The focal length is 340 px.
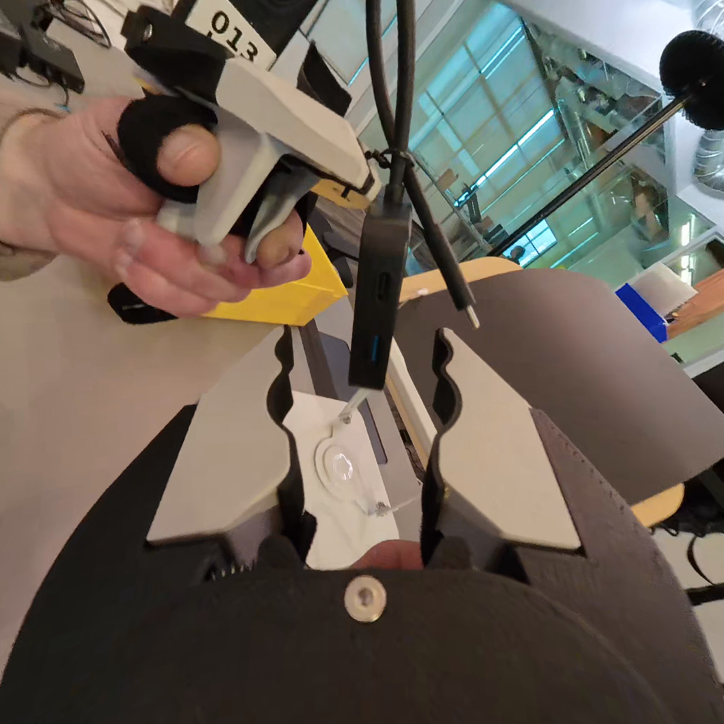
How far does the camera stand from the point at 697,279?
3.651 metres

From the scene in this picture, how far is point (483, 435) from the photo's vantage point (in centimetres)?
8.2

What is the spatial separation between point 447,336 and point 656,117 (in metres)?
1.958

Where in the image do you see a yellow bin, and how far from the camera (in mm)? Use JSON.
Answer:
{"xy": [292, 296], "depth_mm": 485}

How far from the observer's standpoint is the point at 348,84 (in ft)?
14.826

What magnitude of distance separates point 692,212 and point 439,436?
15.194ft

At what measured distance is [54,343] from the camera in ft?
1.005

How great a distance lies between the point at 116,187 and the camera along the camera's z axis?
0.156 m

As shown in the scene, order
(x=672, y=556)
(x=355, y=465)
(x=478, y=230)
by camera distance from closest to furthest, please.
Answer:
(x=355, y=465) < (x=672, y=556) < (x=478, y=230)

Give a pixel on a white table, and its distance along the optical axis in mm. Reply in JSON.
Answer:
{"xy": [45, 398], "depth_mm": 277}

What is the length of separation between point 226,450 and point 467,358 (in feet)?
0.252

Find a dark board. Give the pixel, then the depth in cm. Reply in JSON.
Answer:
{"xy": [573, 375], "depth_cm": 38.0}

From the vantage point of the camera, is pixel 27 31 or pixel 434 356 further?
pixel 27 31

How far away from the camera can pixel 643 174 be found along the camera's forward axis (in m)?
3.600

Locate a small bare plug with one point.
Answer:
(473,318)

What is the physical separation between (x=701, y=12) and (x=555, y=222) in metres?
2.802

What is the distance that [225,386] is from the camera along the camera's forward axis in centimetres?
9.8

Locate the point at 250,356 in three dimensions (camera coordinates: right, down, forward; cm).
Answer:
(-3.6, -0.2, 11.2)

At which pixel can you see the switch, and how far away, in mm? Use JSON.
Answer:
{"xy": [377, 296], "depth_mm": 103}

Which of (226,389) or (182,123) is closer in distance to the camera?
(226,389)

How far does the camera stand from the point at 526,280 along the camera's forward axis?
445mm

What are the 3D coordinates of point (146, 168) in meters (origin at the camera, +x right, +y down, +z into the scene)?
(-0.075, -0.068, 0.121)
